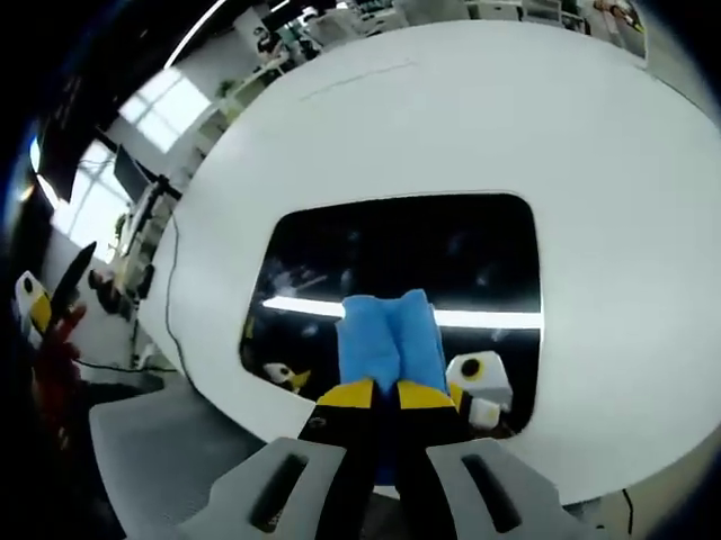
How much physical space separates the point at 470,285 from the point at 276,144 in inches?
15.20

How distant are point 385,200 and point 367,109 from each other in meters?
0.20

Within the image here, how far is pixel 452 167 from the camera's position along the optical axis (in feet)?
0.58

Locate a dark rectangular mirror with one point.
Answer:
(394, 270)

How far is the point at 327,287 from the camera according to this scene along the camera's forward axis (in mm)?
172

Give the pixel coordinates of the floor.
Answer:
(113, 356)

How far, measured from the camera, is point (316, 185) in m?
0.24

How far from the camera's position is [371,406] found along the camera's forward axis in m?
0.08

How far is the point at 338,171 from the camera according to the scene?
23.0 cm

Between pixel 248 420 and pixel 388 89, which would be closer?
pixel 248 420

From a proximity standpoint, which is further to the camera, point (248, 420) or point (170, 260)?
point (170, 260)

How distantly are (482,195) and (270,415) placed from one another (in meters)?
0.23

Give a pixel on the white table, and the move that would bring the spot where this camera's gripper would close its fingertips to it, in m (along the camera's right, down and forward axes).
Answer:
[473,124], offset (0.090, -0.209, 0.061)

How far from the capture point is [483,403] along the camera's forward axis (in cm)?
10.4

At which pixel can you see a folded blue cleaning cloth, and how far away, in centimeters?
[390, 338], 11.3 centimeters

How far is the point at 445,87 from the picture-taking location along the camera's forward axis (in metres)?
0.24

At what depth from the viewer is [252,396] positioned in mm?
164

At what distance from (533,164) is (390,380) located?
7.58 inches

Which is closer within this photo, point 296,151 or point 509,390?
point 509,390

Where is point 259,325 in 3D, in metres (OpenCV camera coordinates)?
(-0.099, 0.043, 0.186)

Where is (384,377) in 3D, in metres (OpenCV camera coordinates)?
(0.005, 0.047, 0.101)
